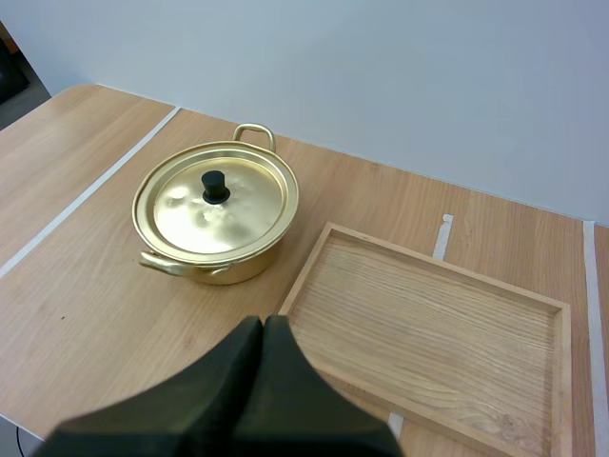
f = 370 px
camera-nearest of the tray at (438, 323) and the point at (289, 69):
tray at (438, 323)
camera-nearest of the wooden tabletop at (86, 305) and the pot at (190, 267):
pot
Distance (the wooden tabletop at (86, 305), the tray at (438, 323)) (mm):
363
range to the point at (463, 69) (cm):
38.1
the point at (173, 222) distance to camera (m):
0.361
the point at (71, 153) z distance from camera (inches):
20.9
